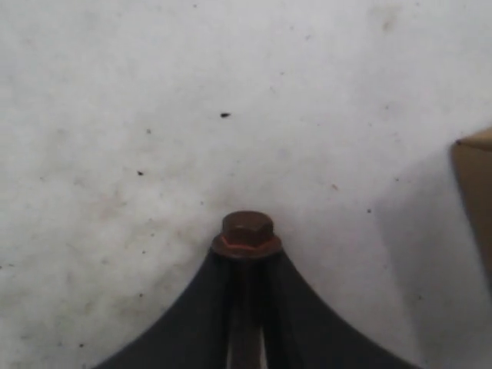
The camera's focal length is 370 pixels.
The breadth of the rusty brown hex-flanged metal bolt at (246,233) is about 1.8 cm.
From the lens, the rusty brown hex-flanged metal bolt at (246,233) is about 10.5 cm away.
